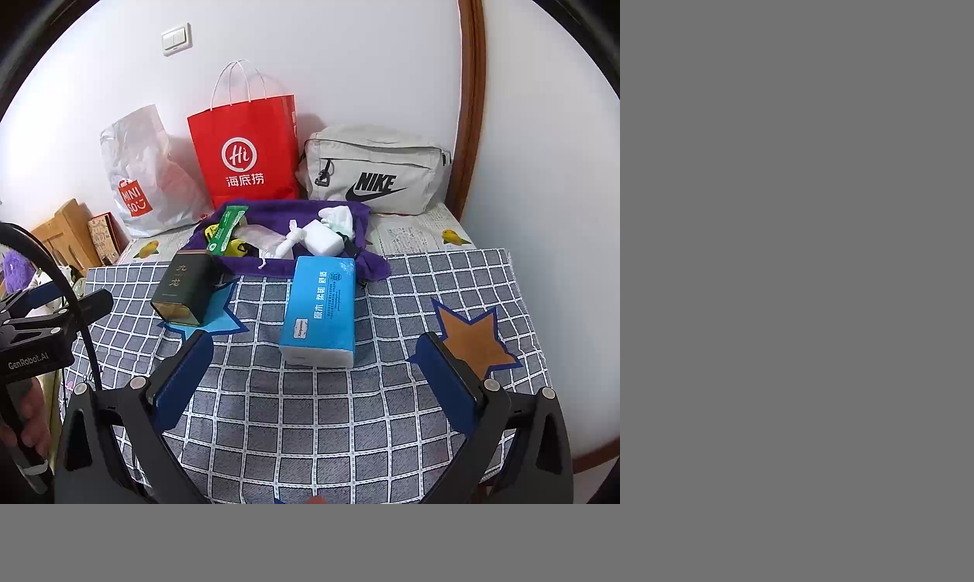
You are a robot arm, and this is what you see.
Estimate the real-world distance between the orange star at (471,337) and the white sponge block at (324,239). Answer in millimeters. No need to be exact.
301
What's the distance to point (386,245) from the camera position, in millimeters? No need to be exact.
473
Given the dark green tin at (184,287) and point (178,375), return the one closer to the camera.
point (178,375)
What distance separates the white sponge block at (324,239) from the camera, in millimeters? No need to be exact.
421
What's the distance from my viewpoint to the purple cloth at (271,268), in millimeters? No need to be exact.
405
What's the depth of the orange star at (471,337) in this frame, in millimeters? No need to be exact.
299
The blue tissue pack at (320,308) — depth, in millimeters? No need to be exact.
296
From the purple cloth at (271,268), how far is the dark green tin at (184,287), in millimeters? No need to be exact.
151
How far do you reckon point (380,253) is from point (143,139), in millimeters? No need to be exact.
574
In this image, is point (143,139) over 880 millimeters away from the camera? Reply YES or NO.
NO
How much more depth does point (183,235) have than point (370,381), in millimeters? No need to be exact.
268
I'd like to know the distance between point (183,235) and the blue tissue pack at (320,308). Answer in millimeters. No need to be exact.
438
